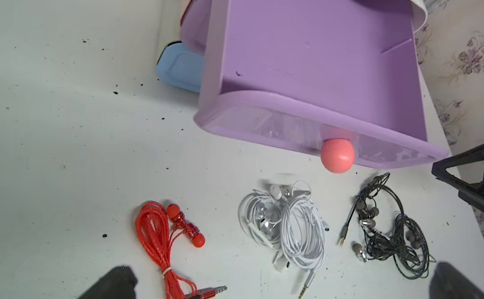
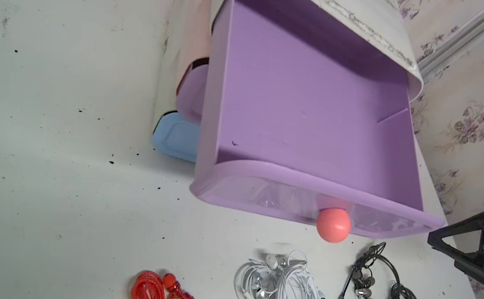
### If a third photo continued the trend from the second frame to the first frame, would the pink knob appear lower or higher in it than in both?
higher

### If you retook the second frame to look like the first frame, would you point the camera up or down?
down

